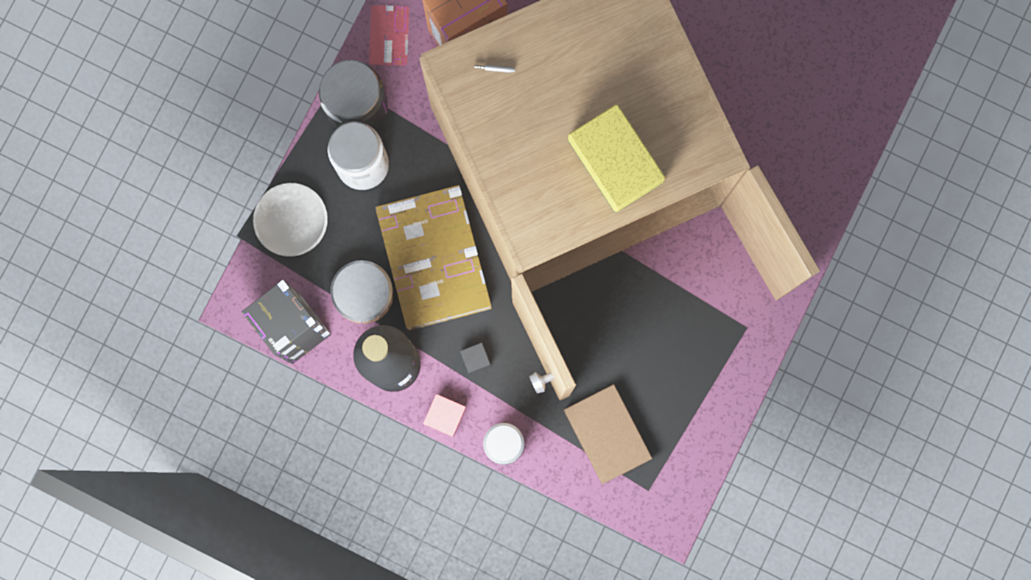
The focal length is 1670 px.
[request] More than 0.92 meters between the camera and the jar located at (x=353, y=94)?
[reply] Yes.
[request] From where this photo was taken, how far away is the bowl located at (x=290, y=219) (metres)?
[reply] 2.34 meters.
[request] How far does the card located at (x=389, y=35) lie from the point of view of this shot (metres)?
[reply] 2.37 meters.
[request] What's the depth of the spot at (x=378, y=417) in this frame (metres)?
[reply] 2.94 meters.
